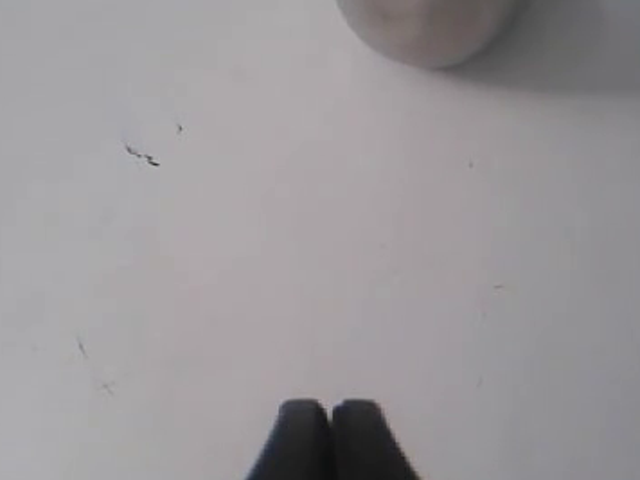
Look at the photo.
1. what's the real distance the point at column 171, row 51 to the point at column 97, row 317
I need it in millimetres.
The distance from the point at column 171, row 51 to the point at column 97, row 317 is 106 millimetres.
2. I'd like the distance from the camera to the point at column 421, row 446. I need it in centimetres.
The distance between the lens and the point at column 421, row 446 is 27.8 centimetres.
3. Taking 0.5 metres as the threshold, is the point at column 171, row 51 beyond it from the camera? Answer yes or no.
no
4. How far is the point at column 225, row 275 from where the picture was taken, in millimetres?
The point at column 225, row 275 is at a depth of 298 millimetres.
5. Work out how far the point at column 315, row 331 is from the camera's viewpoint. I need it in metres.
Along the camera's viewing axis, the point at column 315, row 331 is 0.292 metres out.
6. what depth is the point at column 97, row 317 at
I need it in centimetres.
The point at column 97, row 317 appears at a camera distance of 29.2 centimetres.
